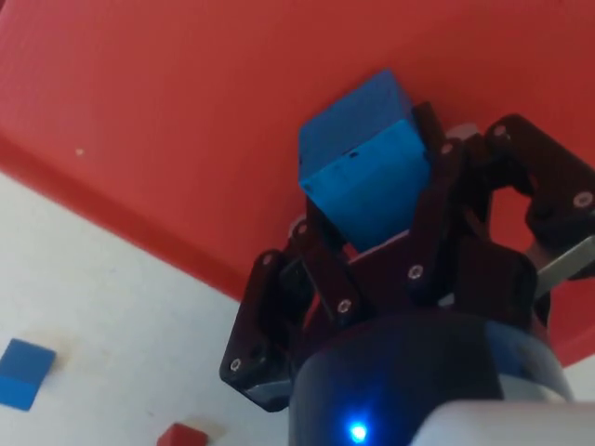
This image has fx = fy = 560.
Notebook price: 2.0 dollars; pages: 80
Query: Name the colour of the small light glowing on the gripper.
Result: Blue
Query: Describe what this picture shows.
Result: A black robotic gripper holds a blue block over a red tray, with another blue block and a red block on the white surface beside it.
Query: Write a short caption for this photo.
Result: A gripper holding a block above a tray.
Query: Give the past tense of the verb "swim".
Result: Swam
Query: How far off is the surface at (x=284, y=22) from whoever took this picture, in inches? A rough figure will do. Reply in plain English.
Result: Roughly 10 in from the viewpoint.
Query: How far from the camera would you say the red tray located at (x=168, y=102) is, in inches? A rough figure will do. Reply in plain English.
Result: 11 in, roughly.
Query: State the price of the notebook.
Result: 2.0 dollars
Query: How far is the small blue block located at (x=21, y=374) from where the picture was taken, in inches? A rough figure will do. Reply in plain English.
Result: Approximately 14 in.
